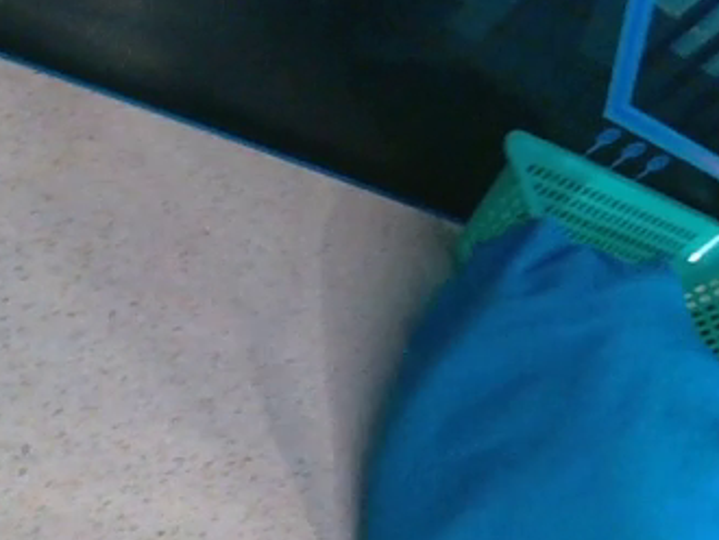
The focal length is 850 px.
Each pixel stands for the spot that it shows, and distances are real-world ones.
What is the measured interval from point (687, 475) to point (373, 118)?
0.341 metres

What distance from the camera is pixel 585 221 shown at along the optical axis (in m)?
0.792

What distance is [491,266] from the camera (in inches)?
22.94

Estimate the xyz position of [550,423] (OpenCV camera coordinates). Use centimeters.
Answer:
(10.6, 8.7, 49.7)

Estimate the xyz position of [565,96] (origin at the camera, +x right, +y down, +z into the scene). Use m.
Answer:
(0.160, -0.136, 0.709)

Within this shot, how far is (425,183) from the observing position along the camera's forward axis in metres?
0.757

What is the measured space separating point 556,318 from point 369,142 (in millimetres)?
237

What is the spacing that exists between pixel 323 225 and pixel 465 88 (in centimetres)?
15.4

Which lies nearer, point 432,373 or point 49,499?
point 49,499

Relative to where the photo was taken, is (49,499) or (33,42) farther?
(33,42)

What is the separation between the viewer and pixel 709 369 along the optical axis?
21.15 inches

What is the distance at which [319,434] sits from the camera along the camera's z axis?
1.696ft

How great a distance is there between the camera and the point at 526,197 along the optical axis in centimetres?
64.8

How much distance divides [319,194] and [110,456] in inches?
12.05

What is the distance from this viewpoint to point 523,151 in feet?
2.266

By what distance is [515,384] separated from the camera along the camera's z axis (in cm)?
51.8

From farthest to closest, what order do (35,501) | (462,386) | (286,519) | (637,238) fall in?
(637,238) → (462,386) → (286,519) → (35,501)

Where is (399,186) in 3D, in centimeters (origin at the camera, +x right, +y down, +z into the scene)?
(3.3, -7.2, 75.2)

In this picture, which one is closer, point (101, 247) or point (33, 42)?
point (101, 247)

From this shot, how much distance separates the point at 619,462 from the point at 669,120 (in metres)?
0.381

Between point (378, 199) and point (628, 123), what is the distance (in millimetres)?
222

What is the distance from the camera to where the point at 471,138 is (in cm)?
72.4

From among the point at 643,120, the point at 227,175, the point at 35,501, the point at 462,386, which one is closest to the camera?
the point at 35,501
